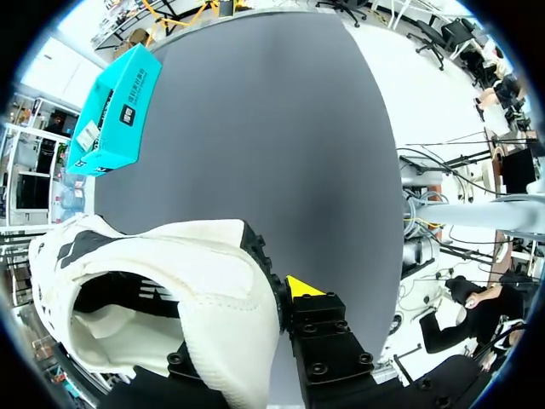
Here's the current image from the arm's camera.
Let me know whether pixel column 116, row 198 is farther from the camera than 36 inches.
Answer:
no
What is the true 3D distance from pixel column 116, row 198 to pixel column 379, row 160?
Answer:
752 millimetres
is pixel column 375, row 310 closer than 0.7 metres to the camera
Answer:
yes
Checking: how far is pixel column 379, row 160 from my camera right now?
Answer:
347 millimetres
